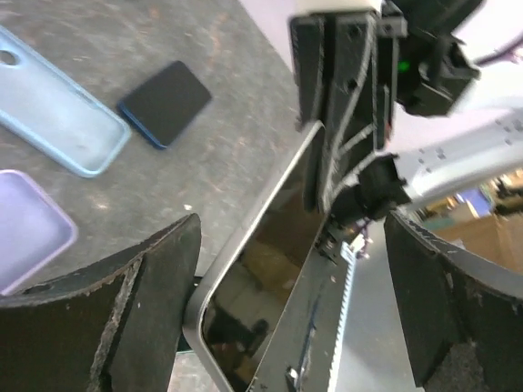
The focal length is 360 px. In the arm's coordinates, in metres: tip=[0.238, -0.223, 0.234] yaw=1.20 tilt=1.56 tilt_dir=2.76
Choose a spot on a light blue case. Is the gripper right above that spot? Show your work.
Light blue case: at (55, 115)
Spot straight below the gripper: (263, 234)
Gap right in the picture ≈ -0.089 m
Gap up in the picture ≈ 0.167 m
Picture right, in the arm's axes = (cos(yaw), sin(yaw)) = (cos(1.20), sin(1.20)) = (0.362, 0.932)
Picture up, in the arm's axes = (-sin(yaw), cos(yaw)) = (-0.932, 0.362)
Move = gap right * picture right + gap up * picture up = -0.089 * (0.362, 0.932) + 0.167 * (-0.932, 0.362) = (-0.188, -0.022) m
Goal = tip + move = (0.238, -0.223) + (-0.188, -0.022) = (0.050, -0.245) m
Distance to move = sqrt((-0.188)^2 + (-0.022)^2) = 0.189 m
Lined up (within 0.02 m)? 0.189 >= 0.02, so no
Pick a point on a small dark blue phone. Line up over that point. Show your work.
Small dark blue phone: at (164, 105)
Spot straight below the gripper: (263, 234)
Gap right in the picture ≈ 0.000 m
Gap up in the picture ≈ 0.255 m
Picture right, in the arm's axes = (cos(yaw), sin(yaw)) = (cos(1.20), sin(1.20)) = (0.362, 0.932)
Picture up, in the arm's axes = (-sin(yaw), cos(yaw)) = (-0.932, 0.362)
Move = gap right * picture right + gap up * picture up = 0.000 * (0.362, 0.932) + 0.255 * (-0.932, 0.362) = (-0.238, 0.092) m
Goal = tip + move = (0.238, -0.223) + (-0.238, 0.092) = (0.000, -0.131) m
Distance to move = sqrt((-0.238)^2 + 0.092^2) = 0.255 m
Lined up before moving (within 0.02 m)? 0.255 >= 0.02, so no
